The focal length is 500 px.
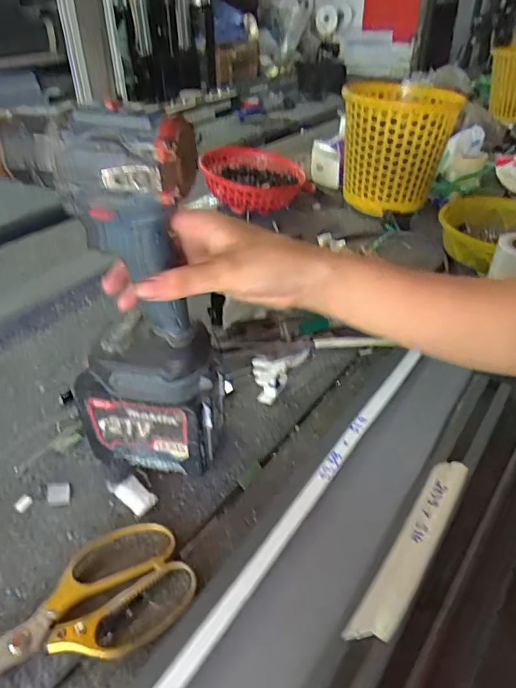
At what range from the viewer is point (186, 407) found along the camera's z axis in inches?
15.12

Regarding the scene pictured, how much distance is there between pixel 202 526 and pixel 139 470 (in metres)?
0.079

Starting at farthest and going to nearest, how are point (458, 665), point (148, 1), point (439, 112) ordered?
point (148, 1), point (439, 112), point (458, 665)

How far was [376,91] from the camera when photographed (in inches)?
37.39

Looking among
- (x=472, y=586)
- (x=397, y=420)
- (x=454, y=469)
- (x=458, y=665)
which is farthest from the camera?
(x=397, y=420)

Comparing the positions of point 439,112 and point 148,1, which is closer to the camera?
point 439,112

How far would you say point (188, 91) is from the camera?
224.2cm

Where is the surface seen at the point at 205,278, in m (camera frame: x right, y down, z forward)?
(-0.033, -0.041, 0.309)

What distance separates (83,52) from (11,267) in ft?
6.586

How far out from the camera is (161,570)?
358 millimetres

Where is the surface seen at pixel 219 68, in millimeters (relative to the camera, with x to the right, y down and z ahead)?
(-188, -1342, 2410)

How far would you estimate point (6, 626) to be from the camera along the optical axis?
334 mm

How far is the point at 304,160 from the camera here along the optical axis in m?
1.111

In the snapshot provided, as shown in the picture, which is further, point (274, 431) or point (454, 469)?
point (274, 431)

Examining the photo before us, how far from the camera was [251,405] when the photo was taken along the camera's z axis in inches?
19.92

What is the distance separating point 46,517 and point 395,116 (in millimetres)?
758

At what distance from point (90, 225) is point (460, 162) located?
101.4cm

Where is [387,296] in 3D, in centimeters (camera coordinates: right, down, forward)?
(9.5, -3.5, 36.1)

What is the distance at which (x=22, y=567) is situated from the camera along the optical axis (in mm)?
366

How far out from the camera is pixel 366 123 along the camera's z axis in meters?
0.831

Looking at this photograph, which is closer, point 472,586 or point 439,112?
point 472,586

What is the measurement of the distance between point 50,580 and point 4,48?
7.490ft

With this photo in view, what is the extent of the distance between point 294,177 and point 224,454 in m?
0.651
